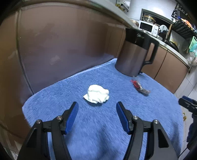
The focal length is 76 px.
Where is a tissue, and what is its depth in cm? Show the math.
Pixel: (96, 93)
Edges: (87, 90), (107, 100)
Size in pixels = √((107 − 87)² + (100 − 90)²) = 22 px
Physical size ≈ 6.3 cm
Distance from the camera = focal length × physical size ÷ size in pixels = 76 × 6.3 ÷ 22 = 21.8 cm
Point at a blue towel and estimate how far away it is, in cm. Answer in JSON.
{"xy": [98, 129], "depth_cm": 15.2}
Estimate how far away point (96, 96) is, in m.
0.201
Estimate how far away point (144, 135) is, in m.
0.140
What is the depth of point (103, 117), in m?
0.180
